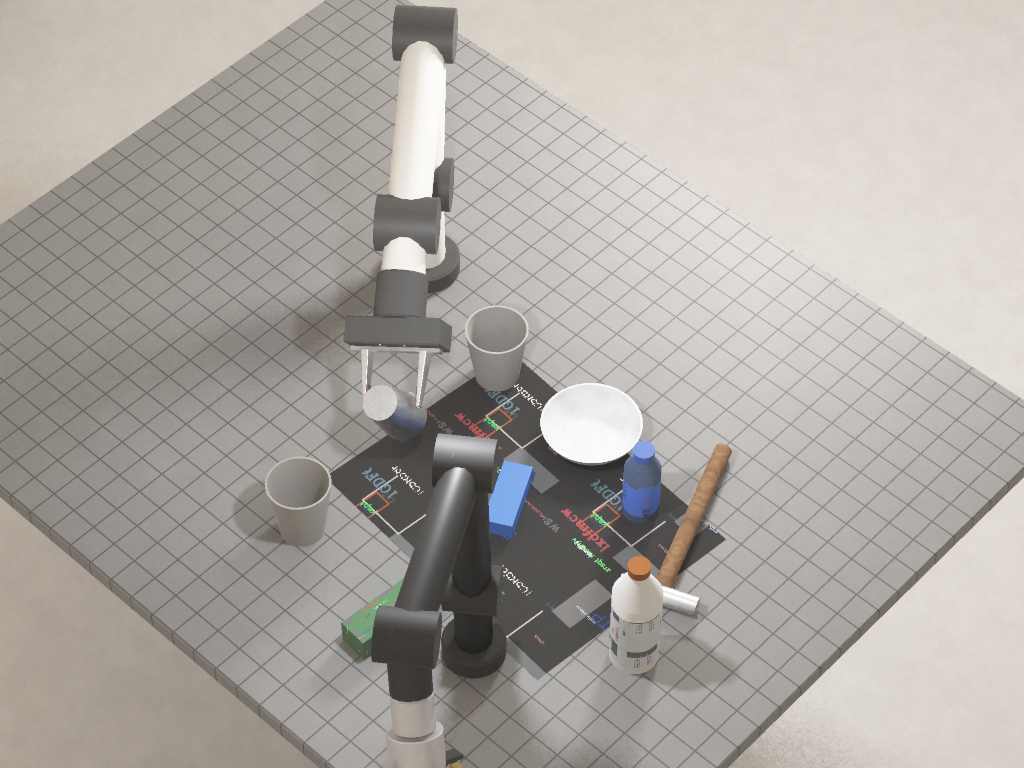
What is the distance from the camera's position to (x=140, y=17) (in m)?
5.339

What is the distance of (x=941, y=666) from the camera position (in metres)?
4.323

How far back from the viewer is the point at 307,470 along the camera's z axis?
3537 millimetres

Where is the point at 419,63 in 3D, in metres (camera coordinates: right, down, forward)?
(-0.129, -0.445, 3.589)

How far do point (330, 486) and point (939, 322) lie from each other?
5.564ft

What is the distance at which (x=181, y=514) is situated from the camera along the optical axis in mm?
3591

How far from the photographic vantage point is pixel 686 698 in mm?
3399

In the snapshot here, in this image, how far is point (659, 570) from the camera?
3511mm

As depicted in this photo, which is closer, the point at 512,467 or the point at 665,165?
the point at 512,467

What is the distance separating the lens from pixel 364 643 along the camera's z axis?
3.408 m

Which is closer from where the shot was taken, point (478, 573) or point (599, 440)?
point (478, 573)

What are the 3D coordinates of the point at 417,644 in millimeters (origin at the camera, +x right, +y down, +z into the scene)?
(-107, 295, 2923)

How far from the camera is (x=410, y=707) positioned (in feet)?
9.704

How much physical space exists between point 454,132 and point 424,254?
23.05 inches

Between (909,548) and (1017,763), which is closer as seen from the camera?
(909,548)

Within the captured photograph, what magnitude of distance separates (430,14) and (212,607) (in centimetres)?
87.6

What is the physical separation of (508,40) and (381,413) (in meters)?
1.997
